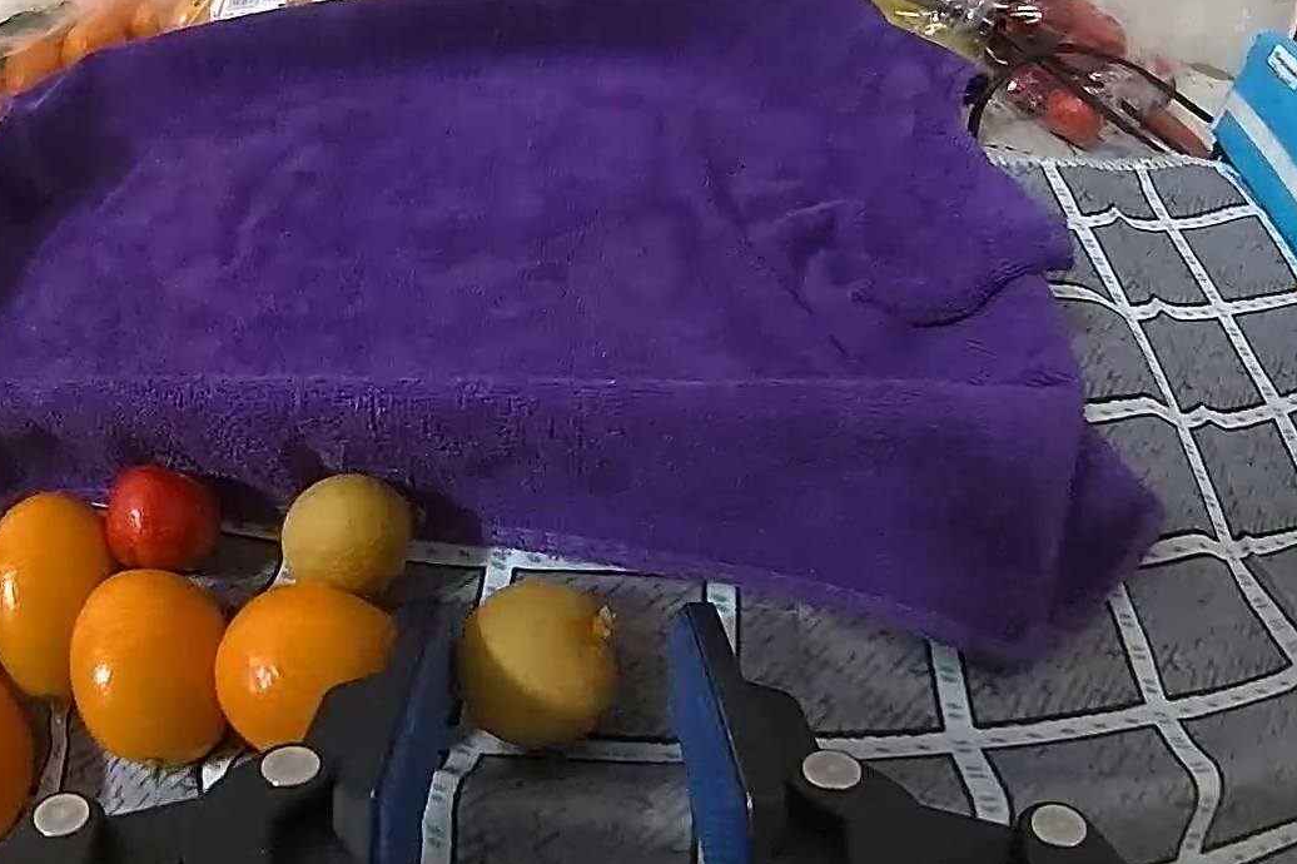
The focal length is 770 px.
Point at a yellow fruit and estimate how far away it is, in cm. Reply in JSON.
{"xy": [536, 664], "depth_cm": 10.9}
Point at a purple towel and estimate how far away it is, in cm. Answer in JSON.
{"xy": [471, 228], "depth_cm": 20.8}
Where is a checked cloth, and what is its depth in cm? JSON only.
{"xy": [1174, 705], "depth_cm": 10.2}
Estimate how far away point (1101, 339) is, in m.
0.165
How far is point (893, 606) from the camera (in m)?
0.126
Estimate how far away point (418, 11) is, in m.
0.259
